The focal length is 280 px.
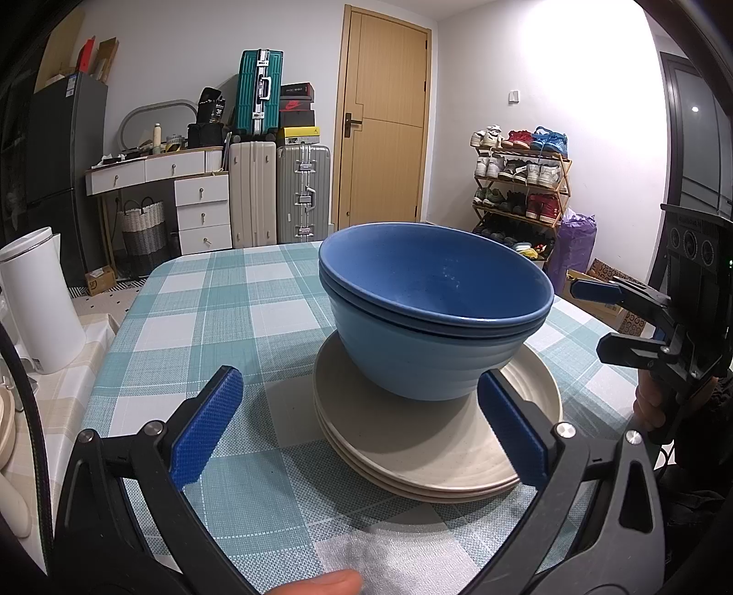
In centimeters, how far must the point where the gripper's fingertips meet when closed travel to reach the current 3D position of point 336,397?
11.7

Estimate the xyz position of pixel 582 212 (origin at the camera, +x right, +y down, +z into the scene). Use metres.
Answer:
(1.692, -0.554, 1.570)

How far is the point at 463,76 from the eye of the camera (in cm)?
235.0

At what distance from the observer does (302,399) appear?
25.8 centimetres

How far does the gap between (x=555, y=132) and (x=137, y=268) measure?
3401 millimetres

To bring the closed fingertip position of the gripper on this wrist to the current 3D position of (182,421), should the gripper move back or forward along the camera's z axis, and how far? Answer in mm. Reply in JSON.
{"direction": "back", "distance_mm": 66}

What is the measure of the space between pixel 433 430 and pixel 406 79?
3.557 metres

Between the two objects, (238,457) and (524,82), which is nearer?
(238,457)

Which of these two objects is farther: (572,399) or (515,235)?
(515,235)

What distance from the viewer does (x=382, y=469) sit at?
0.476 ft

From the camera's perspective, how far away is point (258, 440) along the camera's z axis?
0.205 m

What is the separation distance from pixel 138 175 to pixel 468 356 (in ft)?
7.400

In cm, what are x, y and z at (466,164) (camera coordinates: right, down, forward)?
(116.5, -132.9, 271.3)

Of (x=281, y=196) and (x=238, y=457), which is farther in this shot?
(x=281, y=196)

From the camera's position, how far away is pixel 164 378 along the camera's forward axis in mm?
249

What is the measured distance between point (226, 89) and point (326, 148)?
3.544 feet

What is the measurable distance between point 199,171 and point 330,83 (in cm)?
167.4

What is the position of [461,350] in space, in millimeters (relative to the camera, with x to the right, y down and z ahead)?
(57, 36, 147)

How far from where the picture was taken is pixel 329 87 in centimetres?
235.1

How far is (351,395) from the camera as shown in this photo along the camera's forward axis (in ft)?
0.773

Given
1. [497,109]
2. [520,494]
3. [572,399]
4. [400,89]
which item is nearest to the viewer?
[520,494]

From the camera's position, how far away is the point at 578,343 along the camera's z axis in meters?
0.358

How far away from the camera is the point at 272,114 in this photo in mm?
1761

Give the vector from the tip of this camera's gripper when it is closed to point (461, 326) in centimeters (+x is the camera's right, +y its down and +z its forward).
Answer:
(5.4, -1.3, 1.0)

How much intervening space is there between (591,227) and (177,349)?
209.4cm

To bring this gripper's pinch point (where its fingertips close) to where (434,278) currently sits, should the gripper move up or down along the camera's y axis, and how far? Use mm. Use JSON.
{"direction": "up", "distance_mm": 43}

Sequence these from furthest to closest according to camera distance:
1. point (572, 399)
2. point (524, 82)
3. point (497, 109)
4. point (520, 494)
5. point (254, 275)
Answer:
point (497, 109)
point (524, 82)
point (254, 275)
point (572, 399)
point (520, 494)
